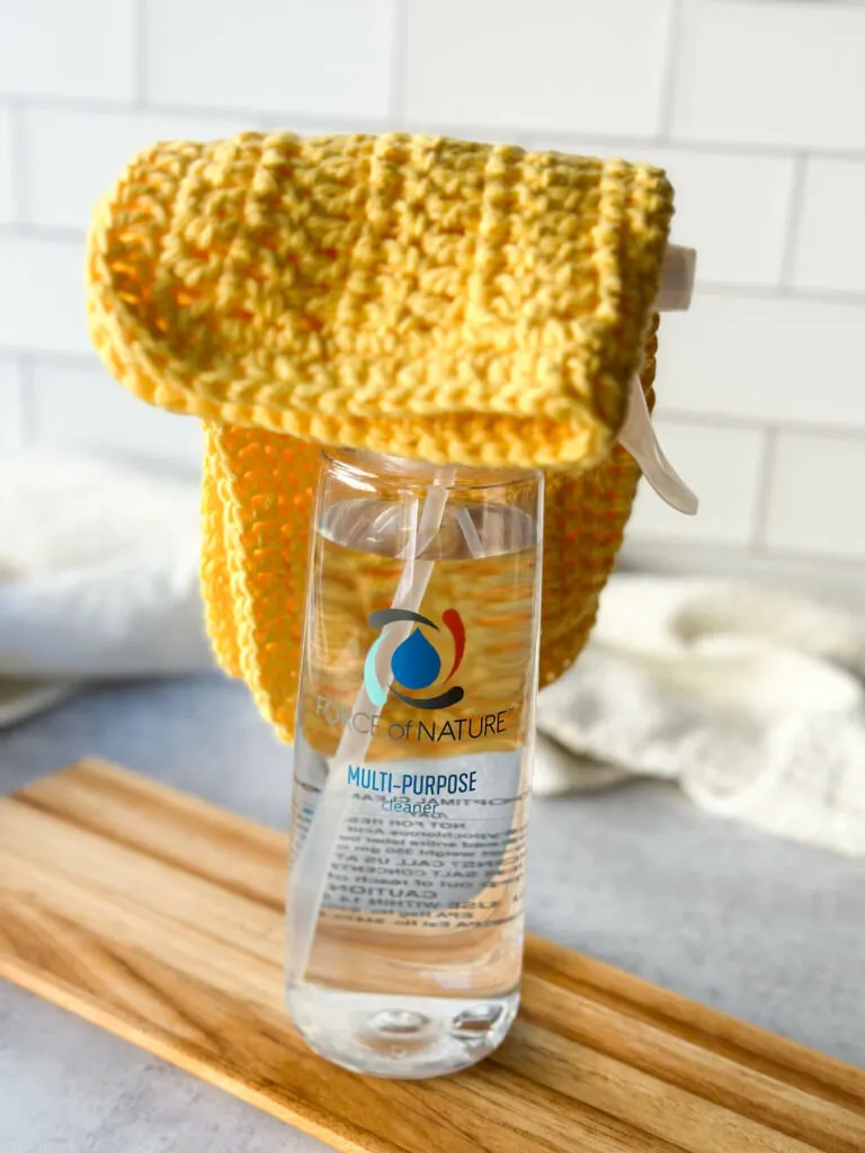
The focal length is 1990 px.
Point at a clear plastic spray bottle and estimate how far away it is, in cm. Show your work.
Position in the image: (425, 751)
Opposite edges: (373, 1073), (672, 249)
Size in the image = √((672 - 373)² + (1073 - 249)²) = 877 px
True size ≈ 24.5 cm
Distance = focal length · true size / size in the image = 1990 · 24.5 / 877 = 55.6 cm
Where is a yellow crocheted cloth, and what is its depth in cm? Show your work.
Position in the image: (383, 345)
Opposite edges: (92, 336), (651, 349)
Size in the image = √((651 - 92)² + (349 - 336)²) = 559 px
True size ≈ 13.6 cm
Distance = focal length · true size / size in the image = 1990 · 13.6 / 559 = 48.4 cm
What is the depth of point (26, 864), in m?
0.664
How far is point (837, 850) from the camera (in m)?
0.746
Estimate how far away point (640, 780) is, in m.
0.799
